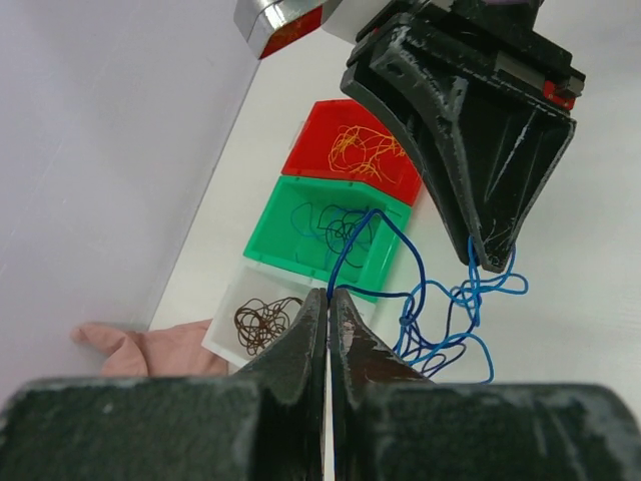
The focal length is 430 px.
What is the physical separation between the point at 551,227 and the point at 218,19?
75.0 cm

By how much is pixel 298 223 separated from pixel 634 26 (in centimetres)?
45.6

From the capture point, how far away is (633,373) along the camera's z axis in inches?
13.44

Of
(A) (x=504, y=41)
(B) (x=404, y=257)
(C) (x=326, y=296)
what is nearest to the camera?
(C) (x=326, y=296)

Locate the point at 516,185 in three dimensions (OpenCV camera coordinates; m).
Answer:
(0.095, -0.026, 0.206)

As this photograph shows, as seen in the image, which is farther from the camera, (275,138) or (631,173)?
(275,138)

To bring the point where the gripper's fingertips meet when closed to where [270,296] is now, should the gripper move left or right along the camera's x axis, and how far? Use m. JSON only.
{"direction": "left", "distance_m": 0.067}

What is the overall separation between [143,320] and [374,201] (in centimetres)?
48.2

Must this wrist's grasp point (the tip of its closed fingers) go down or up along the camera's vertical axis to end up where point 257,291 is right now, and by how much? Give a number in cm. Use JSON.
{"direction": "down", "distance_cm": 4.6}

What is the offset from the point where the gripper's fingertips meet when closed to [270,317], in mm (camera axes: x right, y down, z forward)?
(-66, 79, 405)

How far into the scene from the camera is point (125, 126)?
28.65 inches

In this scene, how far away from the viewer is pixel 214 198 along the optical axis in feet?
2.586

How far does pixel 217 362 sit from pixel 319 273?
215mm

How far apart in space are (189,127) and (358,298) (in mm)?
529

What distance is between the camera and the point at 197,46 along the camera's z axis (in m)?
0.829

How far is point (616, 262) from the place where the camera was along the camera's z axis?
381mm

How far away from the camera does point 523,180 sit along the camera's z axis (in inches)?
8.14

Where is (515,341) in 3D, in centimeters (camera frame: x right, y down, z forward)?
(18.5, 9.6, 40.2)

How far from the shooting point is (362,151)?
1.863ft

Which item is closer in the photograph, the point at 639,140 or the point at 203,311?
the point at 639,140

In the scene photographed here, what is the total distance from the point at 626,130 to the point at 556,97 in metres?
0.309

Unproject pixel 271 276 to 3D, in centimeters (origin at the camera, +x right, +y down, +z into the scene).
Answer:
(-5.8, 4.2, 51.9)

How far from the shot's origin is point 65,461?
3.0 centimetres

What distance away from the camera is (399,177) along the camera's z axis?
0.506 meters

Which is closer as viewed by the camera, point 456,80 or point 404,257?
point 456,80

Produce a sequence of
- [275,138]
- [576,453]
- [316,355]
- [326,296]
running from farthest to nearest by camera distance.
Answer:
[275,138] → [326,296] → [316,355] → [576,453]

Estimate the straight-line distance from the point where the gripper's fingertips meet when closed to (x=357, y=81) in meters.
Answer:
0.113
